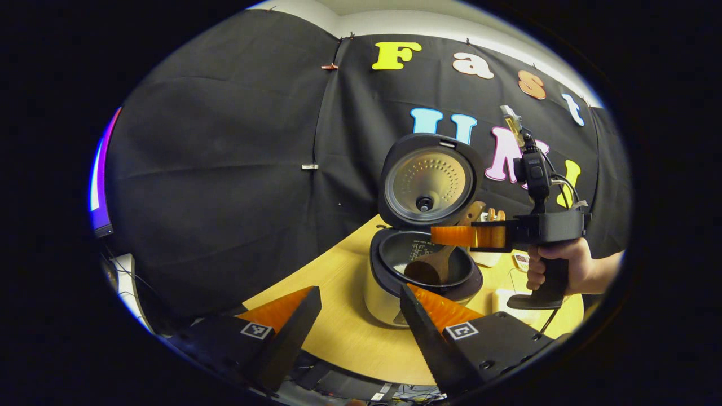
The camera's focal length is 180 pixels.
Prompt: Depth reading at the surface at x=251, y=225, in m? Format: JSON
Response: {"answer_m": 0.718}

Prompt: How far is the surface at x=480, y=126 from me, looking through this camera, in m? Format: JSON
Response: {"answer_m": 0.672}

Prompt: Relative to the camera, is the surface at x=394, y=78 nearer than the surface at x=511, y=243? Format: JSON
Response: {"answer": false}

Prompt: Distance from camera: which is greater, the surface at x=439, y=157 or the surface at x=258, y=269? Format: JSON
Response: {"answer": "surface at x=258, y=269"}

Prompt: In three-dimensional space, how far apart are the surface at x=511, y=243 and the surface at x=480, y=126, in m? Format: JSON
Response: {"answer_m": 0.891}

Prompt: How distant is the surface at x=439, y=157 from the surface at x=394, y=78, in m? Format: JSON
Response: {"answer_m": 0.804}

